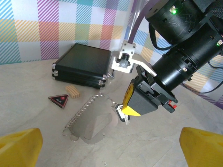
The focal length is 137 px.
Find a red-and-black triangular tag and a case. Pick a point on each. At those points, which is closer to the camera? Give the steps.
Red-and-black triangular tag: at (59, 99), depth ≈ 43.8 cm
Case: at (82, 64), depth ≈ 54.8 cm
Compare the depths: 43.8 < 54.8
Answer: red-and-black triangular tag
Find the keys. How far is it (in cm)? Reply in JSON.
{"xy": [125, 118], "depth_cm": 29.3}
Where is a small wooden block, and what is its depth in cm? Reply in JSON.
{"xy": [72, 91], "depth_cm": 47.7}
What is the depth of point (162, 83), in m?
0.225
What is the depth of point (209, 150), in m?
0.067
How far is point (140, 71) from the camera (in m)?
0.264
